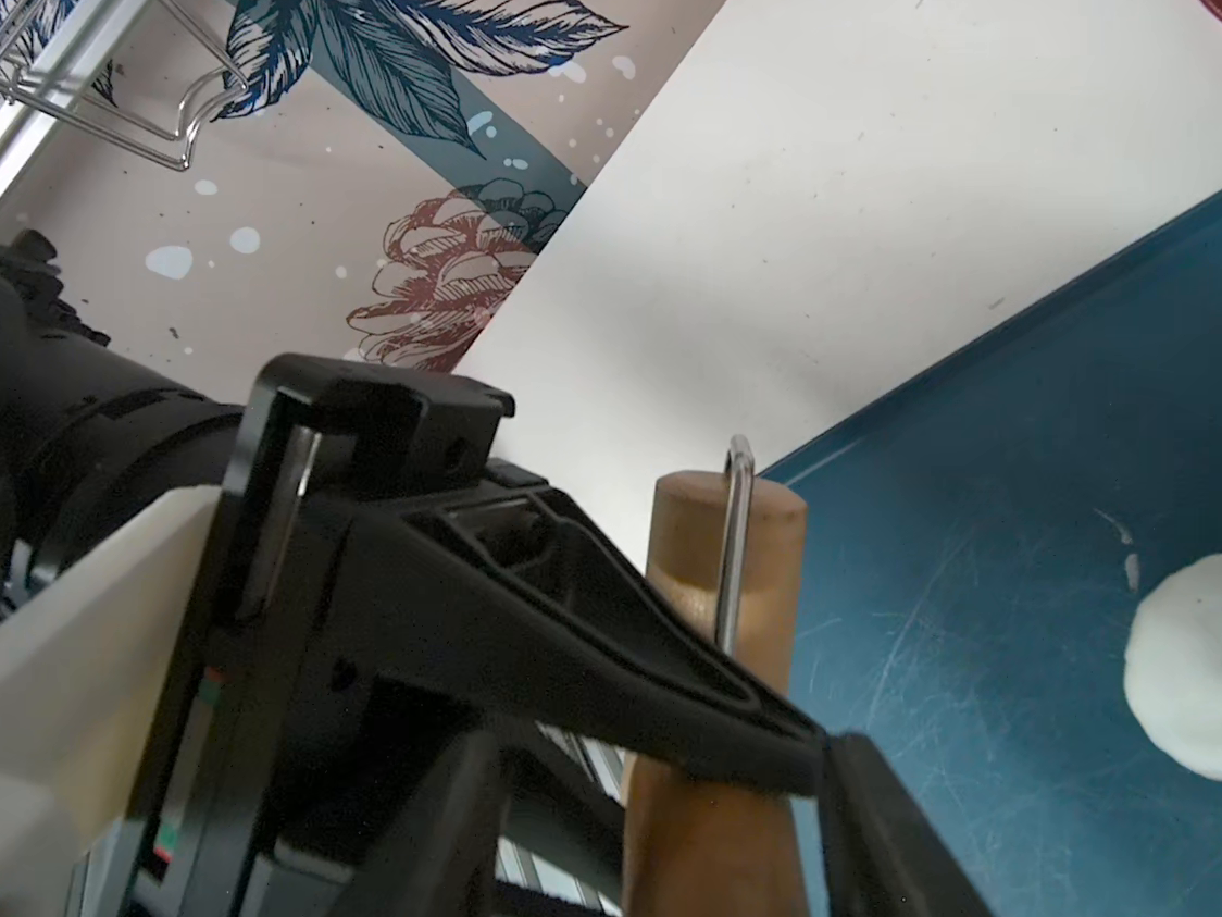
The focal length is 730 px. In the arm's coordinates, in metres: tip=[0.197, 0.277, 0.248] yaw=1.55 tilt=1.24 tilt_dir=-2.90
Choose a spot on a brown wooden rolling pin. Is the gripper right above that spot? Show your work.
Brown wooden rolling pin: pixel (688, 599)
Going straight down, the gripper lands at: (747, 798)
Gap right in the image ≈ -0.017 m
Gap up in the image ≈ 0.036 m
Image right, in the arm's axes = (cos(yaw), sin(yaw)) = (cos(1.55), sin(1.55)) = (0.021, 1.000)
Image up, in the arm's axes = (-sin(yaw), cos(yaw)) = (-1.000, 0.021)
Move = gap right × image right + gap up × image up = -0.017 × (0.021, 1.000) + 0.036 × (-1.000, 0.021) = (-0.036, -0.016) m
New position = tip + move = (0.197, 0.277) + (-0.036, -0.016) = (0.161, 0.261) m
Distance to move = √((-0.036)² + (-0.016)²) = 0.039 m
Lined up (within 0.02 m)? 0.039 ≥ 0.02, so no
